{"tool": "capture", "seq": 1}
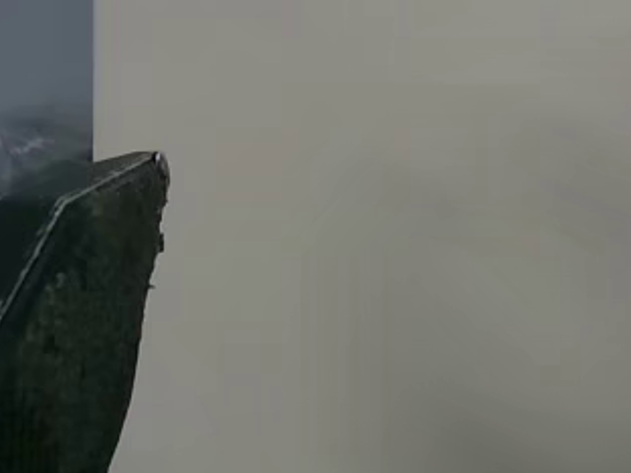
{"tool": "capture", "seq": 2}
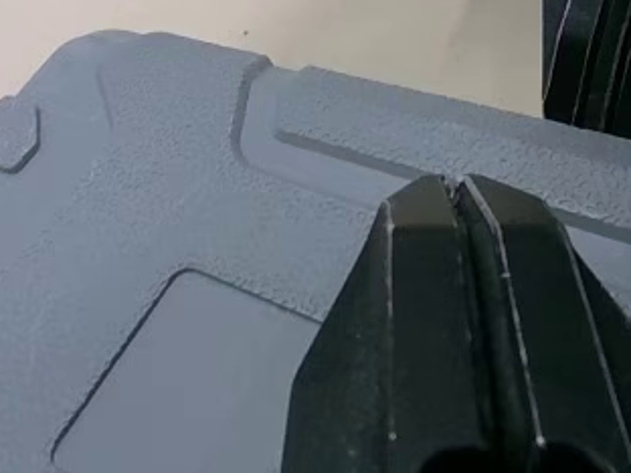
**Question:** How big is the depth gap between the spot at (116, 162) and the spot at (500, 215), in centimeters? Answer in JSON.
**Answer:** {"estimate_cm": 5.5}

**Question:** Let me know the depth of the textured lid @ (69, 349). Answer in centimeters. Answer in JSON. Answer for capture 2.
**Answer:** {"estimate_cm": 11.4}

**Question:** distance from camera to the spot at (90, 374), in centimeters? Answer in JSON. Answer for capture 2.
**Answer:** {"estimate_cm": 11.1}

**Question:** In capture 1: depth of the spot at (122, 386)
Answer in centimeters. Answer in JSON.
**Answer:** {"estimate_cm": 8.4}

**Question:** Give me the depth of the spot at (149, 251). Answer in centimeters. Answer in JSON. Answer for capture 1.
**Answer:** {"estimate_cm": 9.4}

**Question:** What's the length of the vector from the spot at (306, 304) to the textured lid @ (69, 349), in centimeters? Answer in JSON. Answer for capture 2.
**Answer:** {"estimate_cm": 3.5}

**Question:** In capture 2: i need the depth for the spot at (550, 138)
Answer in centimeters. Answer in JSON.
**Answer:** {"estimate_cm": 10.9}

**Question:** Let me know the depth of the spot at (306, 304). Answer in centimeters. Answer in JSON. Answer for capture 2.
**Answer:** {"estimate_cm": 10.6}

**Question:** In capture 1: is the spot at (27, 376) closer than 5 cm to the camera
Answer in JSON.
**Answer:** {"estimate": false}

